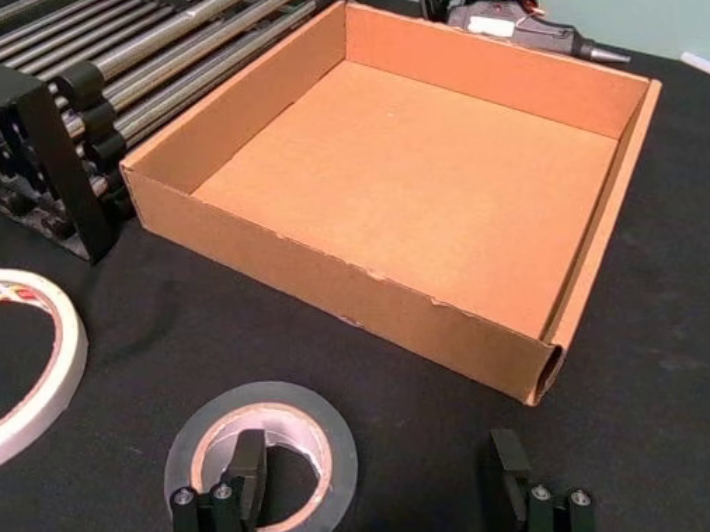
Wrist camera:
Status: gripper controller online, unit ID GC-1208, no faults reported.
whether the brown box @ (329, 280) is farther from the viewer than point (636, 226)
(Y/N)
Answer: N
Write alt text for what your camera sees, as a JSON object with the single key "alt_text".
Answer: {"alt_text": "An open cardboard box and two rolls of tape on a black surface, with metal rollers at the upper left and black gripper fingers at the bottom edge."}
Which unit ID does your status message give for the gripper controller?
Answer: The gripper controller's unit ID is GC-1208.
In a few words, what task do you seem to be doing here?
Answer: Possibly putting tape into a box
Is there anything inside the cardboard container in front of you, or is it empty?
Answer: The cardboard container is empty.
